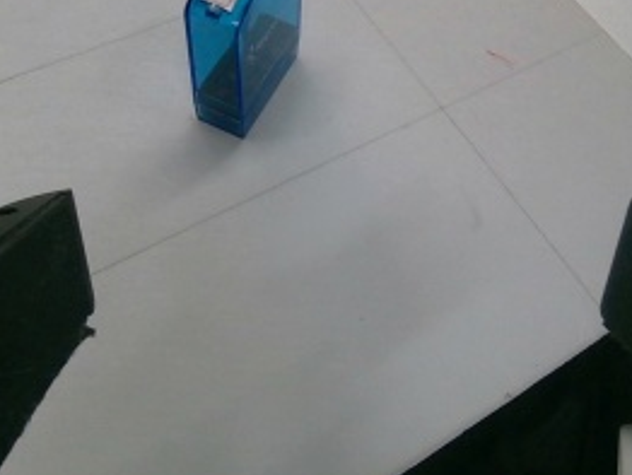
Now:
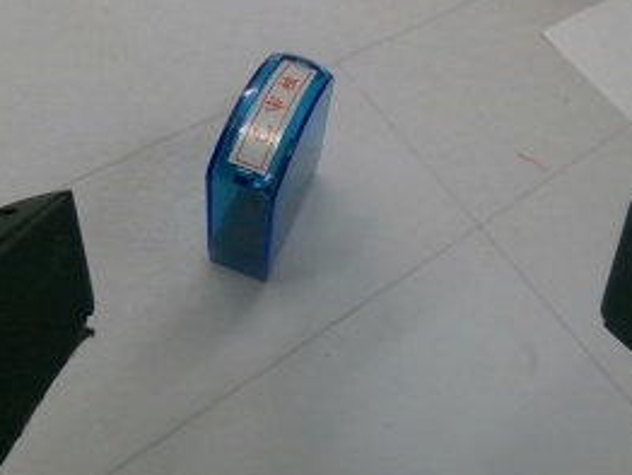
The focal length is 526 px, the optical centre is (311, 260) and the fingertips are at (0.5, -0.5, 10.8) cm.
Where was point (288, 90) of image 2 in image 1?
out of view
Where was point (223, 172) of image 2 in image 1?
[197, 8]
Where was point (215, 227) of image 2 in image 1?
[199, 80]
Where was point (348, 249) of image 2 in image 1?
[320, 118]
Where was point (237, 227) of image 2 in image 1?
[220, 88]
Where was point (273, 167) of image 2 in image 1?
[239, 5]
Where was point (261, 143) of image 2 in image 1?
out of view
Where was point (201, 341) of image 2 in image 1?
[183, 179]
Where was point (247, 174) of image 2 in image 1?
[216, 10]
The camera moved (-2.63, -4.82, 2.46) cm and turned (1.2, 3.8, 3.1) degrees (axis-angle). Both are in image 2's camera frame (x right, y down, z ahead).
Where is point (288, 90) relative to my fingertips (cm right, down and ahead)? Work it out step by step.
In image 1: out of view, so can't triangulate
Depth by eye ≈ 13.7 cm
Right of the camera = (x − centre x) × depth / focal length = (288 − 311) × 13.7 / 526 = -0.6 cm
Down from the camera = (y − centre y) × depth / focal length = (90 − 260) × 13.7 / 526 = -4.4 cm
Offset = (right, down, depth) − fingertips = (-0.6, -4.4, 13.7) − (0.5, -0.5, 10.8) = (-1.1, -3.9, 2.9) cm
Between the fingers? no
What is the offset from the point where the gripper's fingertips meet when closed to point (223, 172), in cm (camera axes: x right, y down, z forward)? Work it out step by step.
In image 1: (197, 8)
Lens distortion: small
Without the rotation = (197, 8) rotated by (-1.2, -3.8, -3.1) degrees = (148, 25)
Disparity in y = 25 − 172 = -147 px
Pixels from centre = 25 − 260 = -235 px
Depth = (focal length × move down − pixels from centre × move ahead) / disparity = (526 × (-4.82) − (-235) × 2.46) / (-147) = (-2535.32 − (-578.1)) / (-147) = -1957.22 / (-147) = 13.3 cm
Right of the camera = (x − centre x) × depth / focal length = (223 − 311) × 13.3 / 526 = -2.2 cm
Down from the camera = (y − centre y) × depth / focal length = (172 − 260) × 13.3 / 526 = -2.2 cm
Offset = (right, down, depth) − fingertips = (-2.2, -2.2, 13.3) − (0.5, -0.5, 10.8) = (-2.7, -1.7, 2.5) cm
Between the fingers? no
